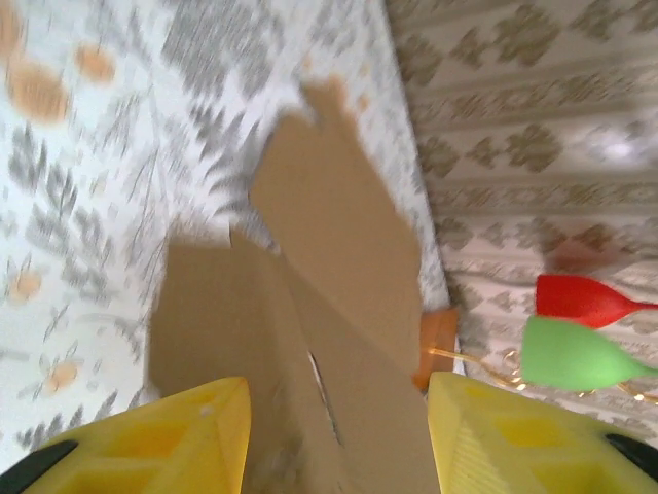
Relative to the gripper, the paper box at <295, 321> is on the left.
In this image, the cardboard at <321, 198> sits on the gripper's left.
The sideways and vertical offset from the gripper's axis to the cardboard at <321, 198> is 1.5 cm to the left and 6.6 cm down.
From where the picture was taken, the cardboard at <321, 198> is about 42.4 cm away.
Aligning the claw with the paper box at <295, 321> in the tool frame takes 4.0 cm to the left and 17.2 cm down.
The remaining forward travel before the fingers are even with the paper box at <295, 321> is 26.3 cm.
